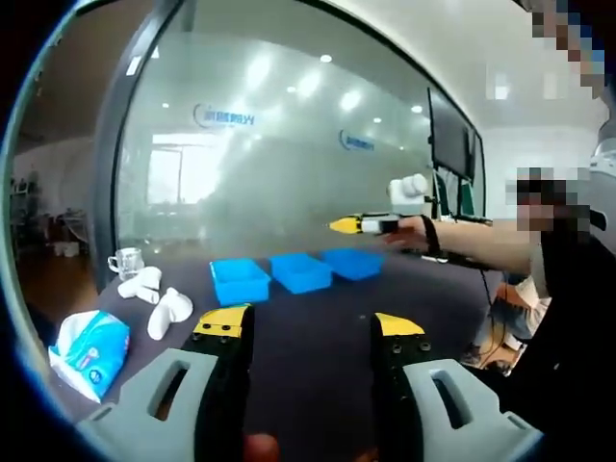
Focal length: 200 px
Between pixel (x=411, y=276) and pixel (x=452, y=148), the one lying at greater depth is pixel (x=452, y=148).
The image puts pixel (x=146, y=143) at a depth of 48 centimeters.
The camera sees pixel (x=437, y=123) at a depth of 71 centimeters.
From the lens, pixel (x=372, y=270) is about 57 centimeters away.
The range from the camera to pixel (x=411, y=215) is 34 centimeters.
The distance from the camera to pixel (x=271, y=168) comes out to 75 centimeters.
